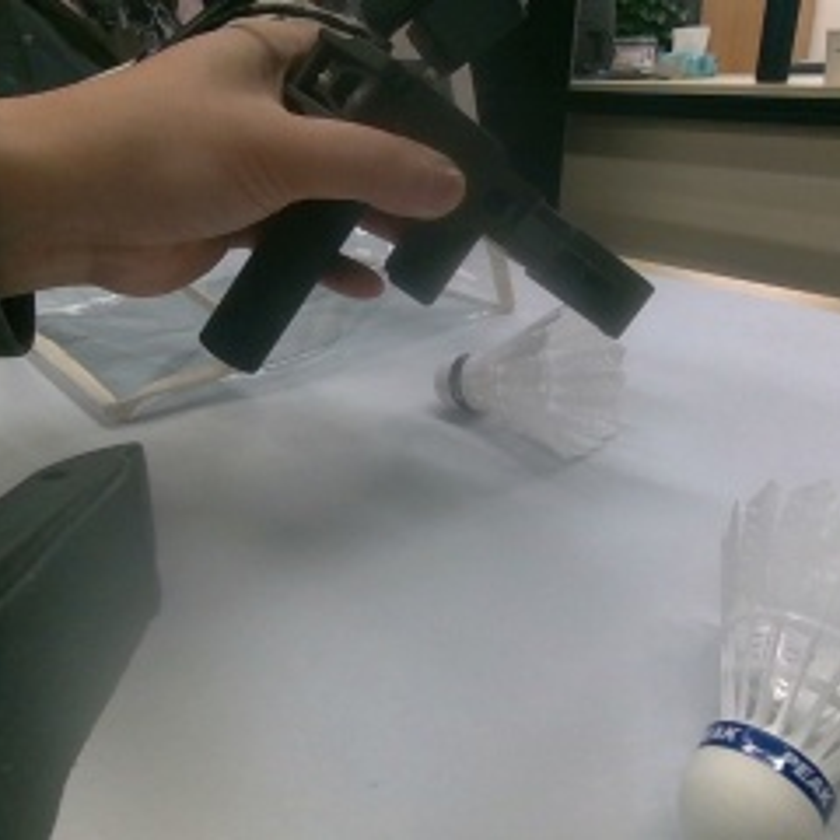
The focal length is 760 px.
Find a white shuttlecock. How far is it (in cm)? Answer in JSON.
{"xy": [547, 376], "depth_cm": 30.8}
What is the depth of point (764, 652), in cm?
15.8
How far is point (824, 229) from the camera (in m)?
1.408
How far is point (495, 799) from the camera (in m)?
0.165
